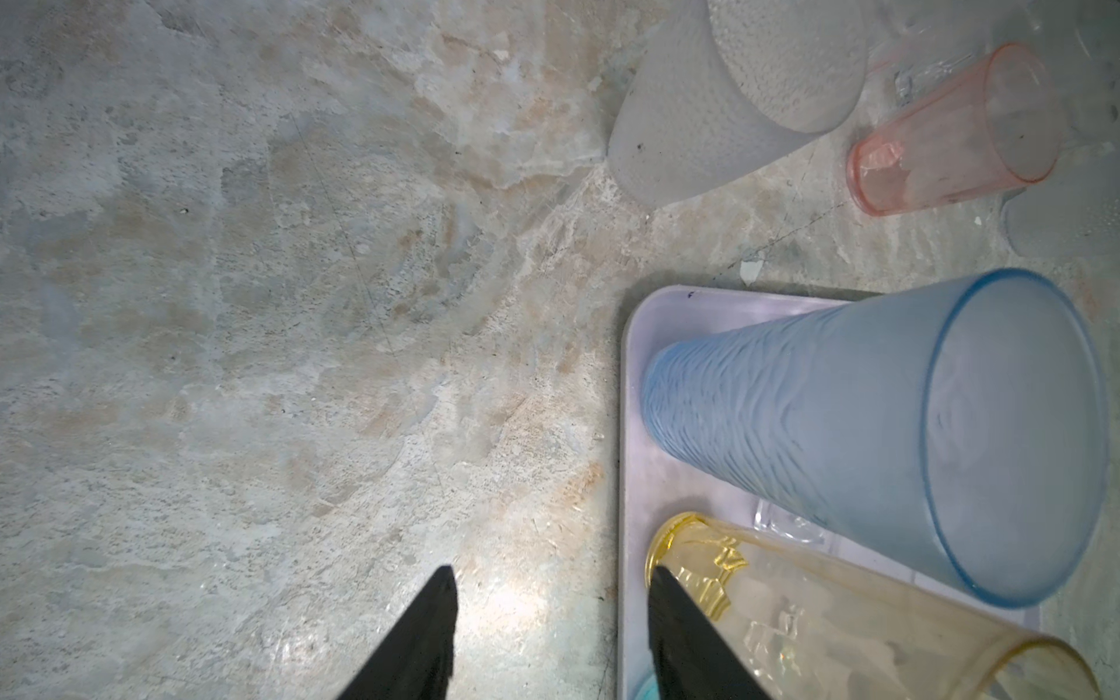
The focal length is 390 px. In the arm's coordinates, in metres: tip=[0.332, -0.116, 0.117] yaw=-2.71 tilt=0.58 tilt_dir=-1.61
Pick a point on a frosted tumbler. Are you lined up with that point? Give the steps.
Frosted tumbler: pixel (907, 414)
Spot straight below the gripper: (484, 477)
Error right in the image ≈ 0.080 m
Error up in the image ≈ 0.039 m
Image right, in the arm's axes = (cos(yaw), sin(yaw)) = (cos(-2.71), sin(-2.71)) = (-0.908, -0.418)
Image up, in the arm's axes = (-sin(yaw), cos(yaw)) = (0.418, -0.908)
Move = error right · image right + error up · image up = 0.080 · (-0.908, -0.418) + 0.039 · (0.418, -0.908) = (-0.056, -0.069) m
Target = tip + move = (0.332, -0.116) + (-0.056, -0.069) = (0.276, -0.185) m
Distance to move = √((-0.056)² + (-0.069)²) = 0.089 m
Lined up (within 0.02 m)? 0.089 ≥ 0.02, so no
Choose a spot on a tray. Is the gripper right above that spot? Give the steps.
Tray: pixel (662, 487)
Spot straight below the gripper: (484, 477)
Error right in the image ≈ 0.104 m
Error up in the image ≈ -0.011 m
Image right, in the arm's axes = (cos(yaw), sin(yaw)) = (cos(-2.71), sin(-2.71)) = (-0.908, -0.418)
Image up, in the arm's axes = (-sin(yaw), cos(yaw)) = (0.418, -0.908)
Move = error right · image right + error up · image up = 0.104 · (-0.908, -0.418) + (-0.011) · (0.418, -0.908) = (-0.099, -0.033) m
Target = tip + move = (0.332, -0.116) + (-0.099, -0.033) = (0.233, -0.149) m
Distance to move = √((-0.099)² + (-0.033)²) = 0.104 m
Lined up (within 0.02 m)? 0.104 ≥ 0.02, so no
